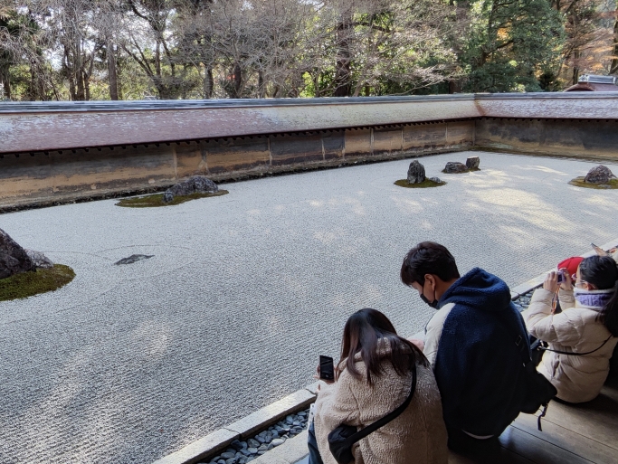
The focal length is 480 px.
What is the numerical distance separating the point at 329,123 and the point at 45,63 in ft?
28.8

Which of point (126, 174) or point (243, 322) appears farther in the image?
point (126, 174)

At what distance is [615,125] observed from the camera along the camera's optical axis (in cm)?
1312

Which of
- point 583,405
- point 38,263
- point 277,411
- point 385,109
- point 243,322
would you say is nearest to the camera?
point 583,405

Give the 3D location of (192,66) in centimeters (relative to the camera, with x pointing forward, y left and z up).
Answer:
(1600, 404, 567)

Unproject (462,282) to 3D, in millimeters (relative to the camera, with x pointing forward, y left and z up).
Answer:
(1675, -511, -172)

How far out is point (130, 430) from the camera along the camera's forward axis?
257 centimetres

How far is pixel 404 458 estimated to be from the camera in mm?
1511

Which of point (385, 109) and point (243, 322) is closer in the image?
point (243, 322)

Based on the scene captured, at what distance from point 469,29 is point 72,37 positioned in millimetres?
13215

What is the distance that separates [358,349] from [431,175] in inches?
399

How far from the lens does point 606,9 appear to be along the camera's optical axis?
24073 millimetres

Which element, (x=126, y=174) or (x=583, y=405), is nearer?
(x=583, y=405)

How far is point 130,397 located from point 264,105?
31.0 feet

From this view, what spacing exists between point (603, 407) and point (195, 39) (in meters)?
14.7

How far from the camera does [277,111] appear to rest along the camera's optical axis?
1145 cm

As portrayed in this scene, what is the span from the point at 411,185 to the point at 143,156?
5.48 m

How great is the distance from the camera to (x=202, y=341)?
11.8ft

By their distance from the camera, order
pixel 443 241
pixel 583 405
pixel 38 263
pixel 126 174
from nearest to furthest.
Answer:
pixel 583 405 < pixel 38 263 < pixel 443 241 < pixel 126 174

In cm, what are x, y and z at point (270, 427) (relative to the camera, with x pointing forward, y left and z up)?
(269, 23, -111)

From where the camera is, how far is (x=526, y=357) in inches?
69.9

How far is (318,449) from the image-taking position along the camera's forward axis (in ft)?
5.65

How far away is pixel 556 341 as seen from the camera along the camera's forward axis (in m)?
2.20
